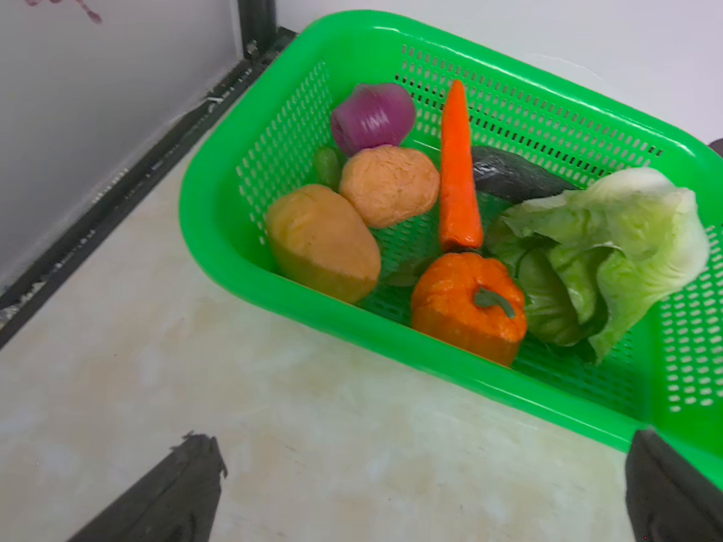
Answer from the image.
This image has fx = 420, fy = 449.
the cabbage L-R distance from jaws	Right: 11.5 cm.
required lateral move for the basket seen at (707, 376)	Right.
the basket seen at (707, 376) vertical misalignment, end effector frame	Down: 13.2 cm.
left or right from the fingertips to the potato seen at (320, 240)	Left.
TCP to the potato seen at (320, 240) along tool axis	17.0 cm.
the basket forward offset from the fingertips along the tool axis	14.9 cm.
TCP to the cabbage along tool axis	15.9 cm.
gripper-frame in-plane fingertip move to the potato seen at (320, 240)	Left: 5.8 cm; down: 4.2 cm.
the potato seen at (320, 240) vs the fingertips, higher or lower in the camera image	Higher.
